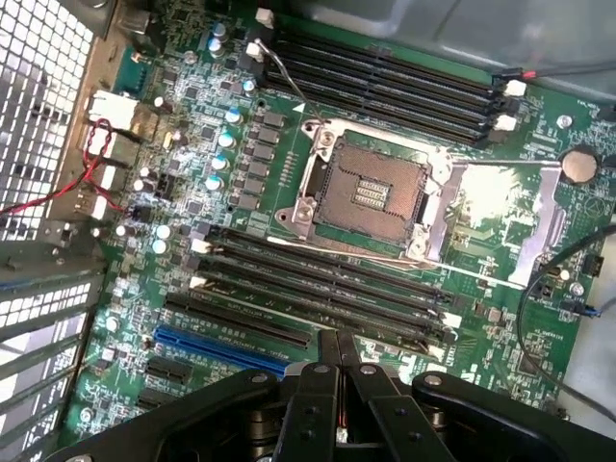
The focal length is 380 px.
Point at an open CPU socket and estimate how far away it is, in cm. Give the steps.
Location: (372, 184)
Edge pixels: (303, 175), (437, 206)
Size in the image = √((437 - 303)² + (206 - 175)²) = 138 px
Actual size ≈ 8.1 cm
Distance from the camera = focal length · actual size / size in the image = 380 · 8.1 / 138 = 22.3 cm
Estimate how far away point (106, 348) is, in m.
0.232
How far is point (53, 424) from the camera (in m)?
0.225
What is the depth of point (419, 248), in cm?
22.2
